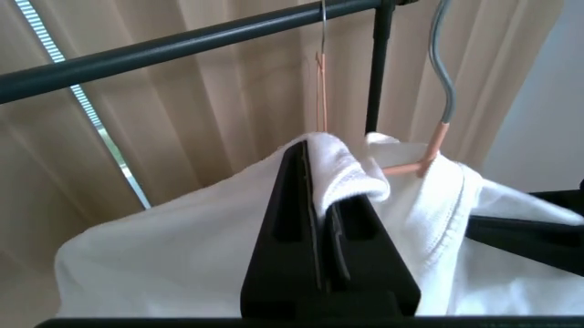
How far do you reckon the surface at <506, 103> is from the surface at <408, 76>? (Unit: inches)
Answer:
16 in.
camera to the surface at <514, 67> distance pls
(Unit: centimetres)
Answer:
83 cm.
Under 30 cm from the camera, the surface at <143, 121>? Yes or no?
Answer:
No.
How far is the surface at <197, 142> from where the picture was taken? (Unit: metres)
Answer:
0.61 m.
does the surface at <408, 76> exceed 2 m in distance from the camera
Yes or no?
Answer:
No.
